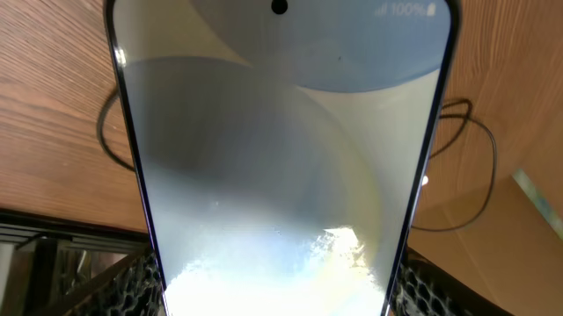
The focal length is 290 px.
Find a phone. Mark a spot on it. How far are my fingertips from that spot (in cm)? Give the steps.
Where the fingertips would meet: at (279, 259), depth ≈ 9.5 cm
Phone: at (282, 91), depth ≈ 6.2 cm
Ahead = object depth - fingertip depth = 6.2 - 9.5 = -3.3 cm
Right of the fingertips ≈ 0.1 cm
Down from the fingertips ≈ -4.8 cm
Straight-line distance = √(ahead² + right² + down²) = √((-3.3)² + 0.1² + (-4.8)²) = 5.8 cm
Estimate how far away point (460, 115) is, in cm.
44.5
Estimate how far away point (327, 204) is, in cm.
7.4
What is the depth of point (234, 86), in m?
0.06
